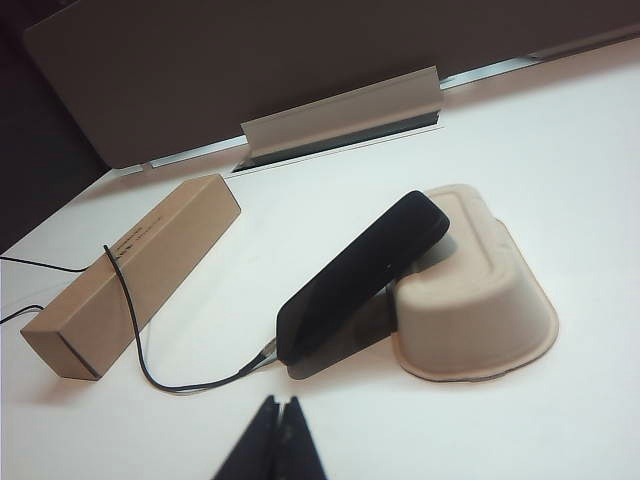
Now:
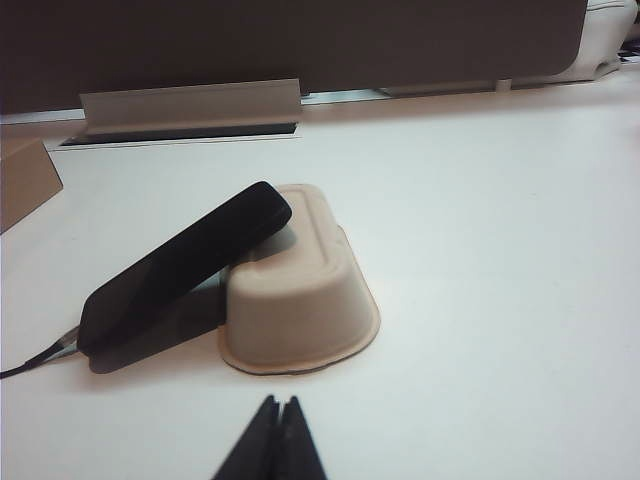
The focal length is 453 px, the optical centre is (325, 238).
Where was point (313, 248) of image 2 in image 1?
[476, 254]
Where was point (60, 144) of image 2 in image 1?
[232, 171]
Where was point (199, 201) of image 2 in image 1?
[356, 209]
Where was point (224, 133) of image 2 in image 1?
[369, 135]
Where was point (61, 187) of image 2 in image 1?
[240, 211]
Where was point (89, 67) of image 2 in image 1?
[245, 98]
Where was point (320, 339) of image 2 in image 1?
[495, 347]
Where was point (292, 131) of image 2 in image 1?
[435, 121]
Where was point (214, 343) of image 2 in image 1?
[390, 351]
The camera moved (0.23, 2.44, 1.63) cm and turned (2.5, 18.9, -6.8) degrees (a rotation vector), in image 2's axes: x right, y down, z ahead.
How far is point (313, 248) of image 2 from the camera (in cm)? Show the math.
Match in image 1: (476, 254)
Lens distortion: small
Corrected for the turn = (476, 254) rotated by (-2.5, -18.9, 6.8) degrees = (318, 281)
Parallax in y = 281 − 248 = 33 px
Pixels from centre = 281 − 238 = 43 px
Depth = (focal length × move down − pixels from centre × move ahead) ÷ parallax = (453 × 2.44 − 43 × 1.63) ÷ 33 = (1105.32 − 70.09) ÷ 33 = 1035.23 ÷ 33 = 31.4 cm
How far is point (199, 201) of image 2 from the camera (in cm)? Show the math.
Match in image 1: (356, 209)
Lens distortion: small
Corrected for the turn = (356, 209) rotated by (-2.5, -18.9, 6.8) degrees = (206, 223)
Parallax in y = 223 − 201 = 22 px
Pixels from centre = 223 − 238 = -15 px
Depth = (focal length × move down − pixels from centre × move ahead) ÷ parallax = (453 × 2.44 − (-15) × 1.63) ÷ 22 = (1105.32 − (-24.45)) ÷ 22 = 1129.77 ÷ 22 = 51.4 cm
